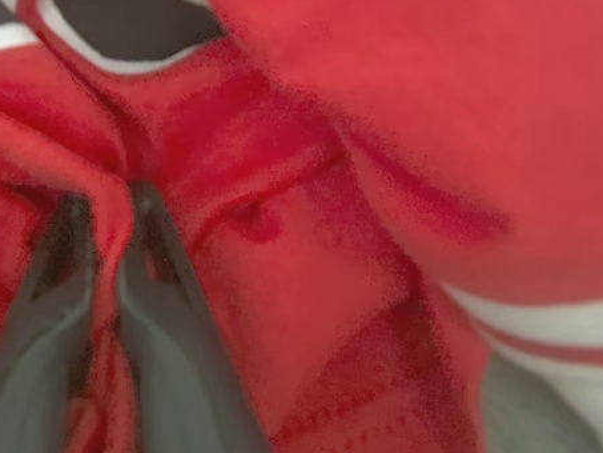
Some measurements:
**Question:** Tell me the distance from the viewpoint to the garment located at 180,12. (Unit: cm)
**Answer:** 8.9

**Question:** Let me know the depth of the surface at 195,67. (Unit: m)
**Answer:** 0.094

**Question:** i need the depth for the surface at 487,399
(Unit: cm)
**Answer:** 10.5

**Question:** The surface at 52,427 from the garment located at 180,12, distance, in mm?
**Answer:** 58

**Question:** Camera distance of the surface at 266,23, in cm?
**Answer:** 8.0

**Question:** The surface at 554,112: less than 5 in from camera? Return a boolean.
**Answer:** True

